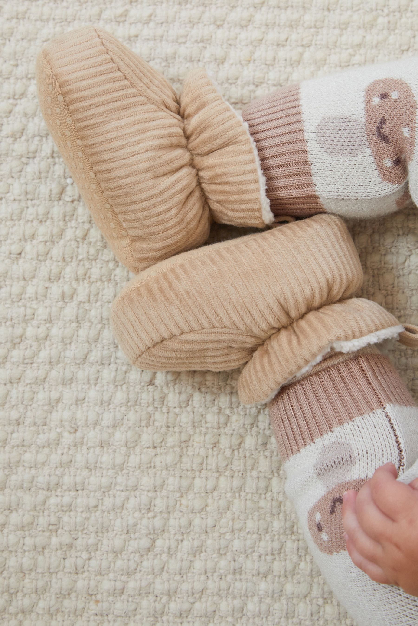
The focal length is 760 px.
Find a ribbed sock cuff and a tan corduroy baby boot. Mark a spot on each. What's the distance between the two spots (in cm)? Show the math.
Ribbed sock cuff: pixel (284, 152), depth ≈ 32.5 cm
Tan corduroy baby boot: pixel (147, 148), depth ≈ 31.8 cm
Difference across the image ≈ 5.8 cm
Depth difference = 32.5 - 31.8 = 0.7 cm
Straight-line distance = √(difference across the image² + depth difference²) = √(5.8² + 0.7²) = 5.8 cm
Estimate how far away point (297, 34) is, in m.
0.363
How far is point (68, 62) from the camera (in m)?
0.314
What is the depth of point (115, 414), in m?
0.364
